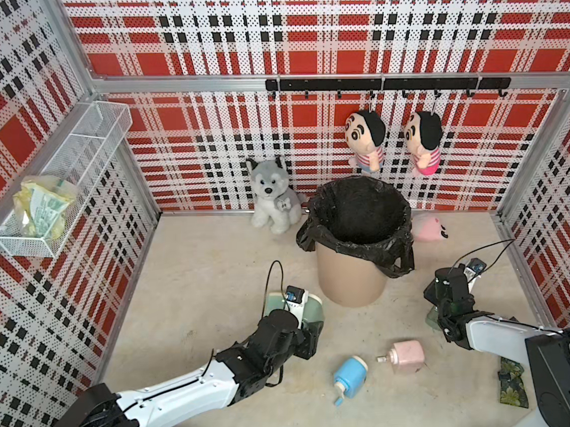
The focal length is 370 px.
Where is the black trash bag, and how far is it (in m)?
(361, 215), 0.988 m
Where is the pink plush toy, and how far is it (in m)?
(430, 229), 1.096 m
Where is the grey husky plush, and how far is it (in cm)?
(277, 206), 111.0 cm
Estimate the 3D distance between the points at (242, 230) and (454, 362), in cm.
73.3
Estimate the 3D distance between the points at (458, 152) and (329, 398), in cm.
79.5
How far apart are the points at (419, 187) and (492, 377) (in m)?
0.625
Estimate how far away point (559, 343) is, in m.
0.519
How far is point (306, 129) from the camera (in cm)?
105.2
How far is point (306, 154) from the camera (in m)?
1.120
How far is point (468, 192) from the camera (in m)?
1.224
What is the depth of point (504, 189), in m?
1.208
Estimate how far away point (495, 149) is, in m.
1.098
